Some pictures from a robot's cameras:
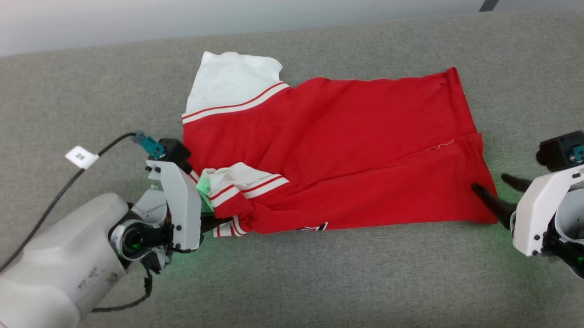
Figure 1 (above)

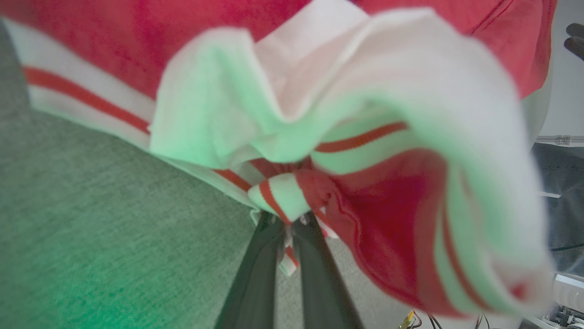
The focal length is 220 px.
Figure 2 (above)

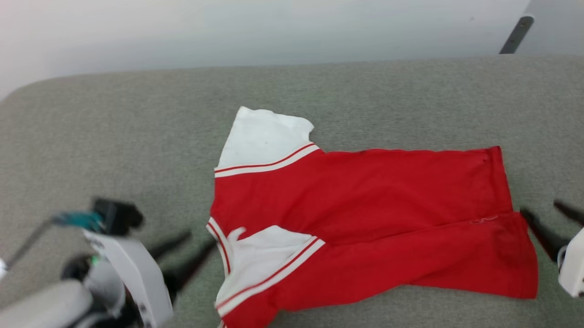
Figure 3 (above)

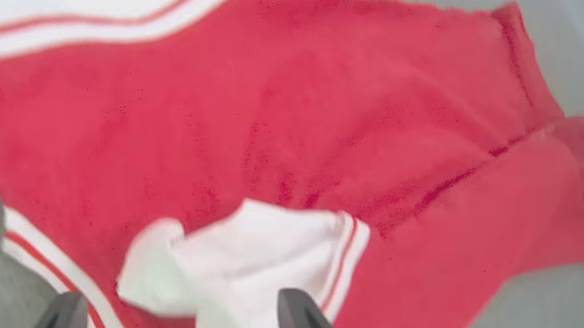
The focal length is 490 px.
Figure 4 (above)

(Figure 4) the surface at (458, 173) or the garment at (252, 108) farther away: The surface at (458, 173).
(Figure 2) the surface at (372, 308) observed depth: 155 mm.
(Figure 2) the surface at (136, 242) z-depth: 79 mm.
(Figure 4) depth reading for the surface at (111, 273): 186 mm.
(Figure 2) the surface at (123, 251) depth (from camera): 77 mm.
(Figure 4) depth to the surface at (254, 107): 266 mm.
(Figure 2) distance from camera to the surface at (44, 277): 68 mm.
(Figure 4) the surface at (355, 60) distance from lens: 327 mm.
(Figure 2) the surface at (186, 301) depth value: 89 mm.
